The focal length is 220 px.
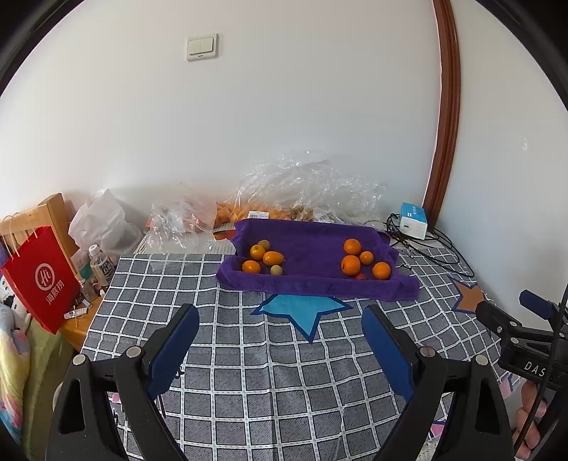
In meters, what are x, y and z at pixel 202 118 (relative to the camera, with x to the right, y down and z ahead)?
(-0.218, -0.359, 0.509)

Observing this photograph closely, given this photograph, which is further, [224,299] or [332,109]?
[332,109]

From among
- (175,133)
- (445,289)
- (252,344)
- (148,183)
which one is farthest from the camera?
(148,183)

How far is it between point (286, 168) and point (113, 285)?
500 mm

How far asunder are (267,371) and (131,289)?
308 millimetres

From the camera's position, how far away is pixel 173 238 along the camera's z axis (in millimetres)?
464

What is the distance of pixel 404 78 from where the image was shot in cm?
45.5

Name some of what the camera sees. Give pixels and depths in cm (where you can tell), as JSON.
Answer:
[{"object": "little red fruit", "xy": [361, 277], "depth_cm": 40.2}, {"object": "red paper bag", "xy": [43, 280]}, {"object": "white-and-blue box", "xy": [413, 220], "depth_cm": 55.5}, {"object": "plastic bottle", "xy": [100, 264], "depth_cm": 42.1}, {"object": "purple towel", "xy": [312, 284], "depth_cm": 37.5}, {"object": "grey checked cloth", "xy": [270, 372], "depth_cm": 25.8}]

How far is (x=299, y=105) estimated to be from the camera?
515 mm

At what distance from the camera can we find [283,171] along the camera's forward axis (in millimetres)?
569

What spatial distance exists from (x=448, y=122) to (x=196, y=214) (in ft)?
2.796

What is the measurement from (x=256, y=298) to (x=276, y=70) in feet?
1.889

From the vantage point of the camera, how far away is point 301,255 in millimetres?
478

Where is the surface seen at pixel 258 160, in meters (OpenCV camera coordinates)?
(-0.064, -0.246, 0.592)

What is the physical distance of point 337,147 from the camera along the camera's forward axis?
1.921 feet

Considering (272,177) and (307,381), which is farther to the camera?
(272,177)

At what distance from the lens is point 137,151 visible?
0.526 meters

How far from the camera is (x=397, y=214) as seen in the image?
0.708 m
